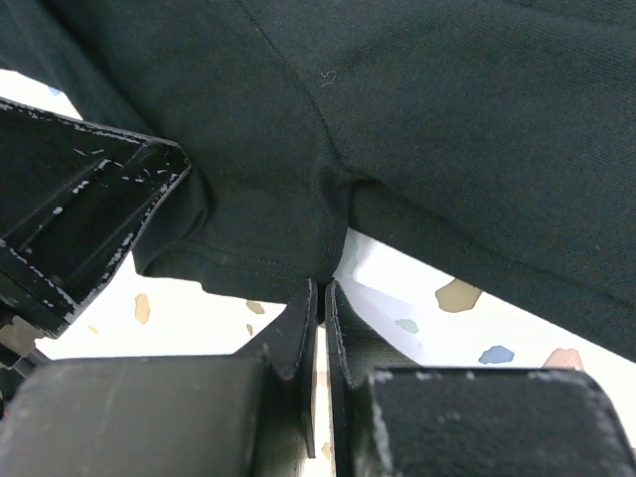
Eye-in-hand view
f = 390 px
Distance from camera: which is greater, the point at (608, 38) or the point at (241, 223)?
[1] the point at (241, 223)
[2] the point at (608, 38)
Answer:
[1] the point at (241, 223)
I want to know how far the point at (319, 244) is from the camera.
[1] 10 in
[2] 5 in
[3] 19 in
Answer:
[2] 5 in
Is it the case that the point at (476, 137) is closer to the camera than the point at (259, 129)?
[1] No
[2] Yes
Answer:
[2] Yes
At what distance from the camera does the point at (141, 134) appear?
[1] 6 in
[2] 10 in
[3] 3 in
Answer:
[1] 6 in
